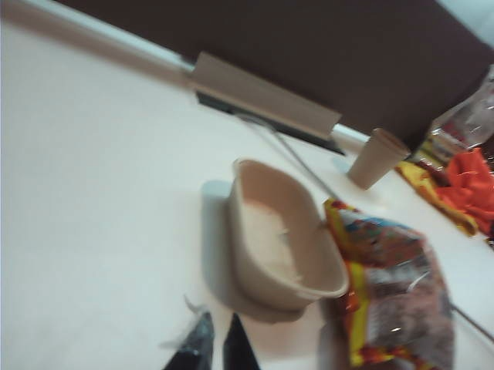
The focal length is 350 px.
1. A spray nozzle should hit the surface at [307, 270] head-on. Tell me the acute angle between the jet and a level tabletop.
Approximately 25°
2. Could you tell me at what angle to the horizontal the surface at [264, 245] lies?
Approximately 0°
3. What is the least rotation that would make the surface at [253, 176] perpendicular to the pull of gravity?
Approximately 70°
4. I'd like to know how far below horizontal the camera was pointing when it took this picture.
Approximately 29°
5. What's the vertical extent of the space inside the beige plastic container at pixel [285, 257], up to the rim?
Approximately 47 mm
